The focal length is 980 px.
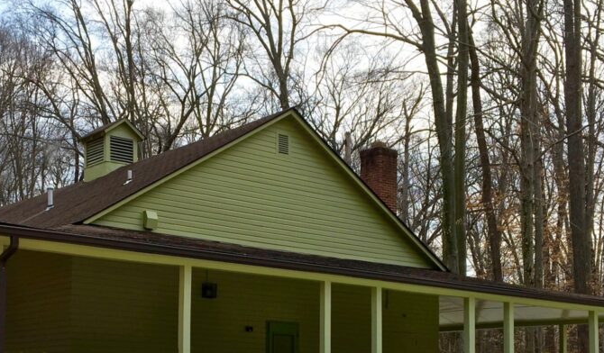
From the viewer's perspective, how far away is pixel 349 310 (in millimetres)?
18770

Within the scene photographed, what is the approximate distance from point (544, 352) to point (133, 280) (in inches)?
1014

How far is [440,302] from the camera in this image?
20034 mm

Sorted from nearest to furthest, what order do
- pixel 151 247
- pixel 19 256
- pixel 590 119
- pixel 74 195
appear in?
pixel 151 247, pixel 19 256, pixel 74 195, pixel 590 119

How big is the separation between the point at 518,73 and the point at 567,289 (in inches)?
419

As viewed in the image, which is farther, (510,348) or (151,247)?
(510,348)

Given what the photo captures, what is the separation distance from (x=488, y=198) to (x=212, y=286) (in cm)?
1716

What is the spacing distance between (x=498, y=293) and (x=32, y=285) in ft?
25.5

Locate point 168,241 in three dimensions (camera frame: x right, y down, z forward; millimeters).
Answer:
(-2078, 1015, 15077)

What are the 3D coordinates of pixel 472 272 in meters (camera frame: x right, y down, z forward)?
(7.49, 4.25, 43.93)

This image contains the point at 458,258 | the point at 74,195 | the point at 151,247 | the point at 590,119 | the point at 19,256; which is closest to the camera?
the point at 151,247

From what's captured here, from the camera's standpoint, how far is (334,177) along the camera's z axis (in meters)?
19.7

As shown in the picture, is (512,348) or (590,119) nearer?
(512,348)

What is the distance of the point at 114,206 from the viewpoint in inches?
628

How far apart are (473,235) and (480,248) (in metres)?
2.68

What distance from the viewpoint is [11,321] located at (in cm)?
1586

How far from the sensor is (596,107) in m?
34.5

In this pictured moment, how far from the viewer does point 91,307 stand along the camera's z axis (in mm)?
14694

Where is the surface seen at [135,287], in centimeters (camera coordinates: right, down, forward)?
(-265, 178, 1540)

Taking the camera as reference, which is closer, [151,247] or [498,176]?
[151,247]

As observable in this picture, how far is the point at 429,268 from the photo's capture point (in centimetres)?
2109

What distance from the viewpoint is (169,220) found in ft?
55.4

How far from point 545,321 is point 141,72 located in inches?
708
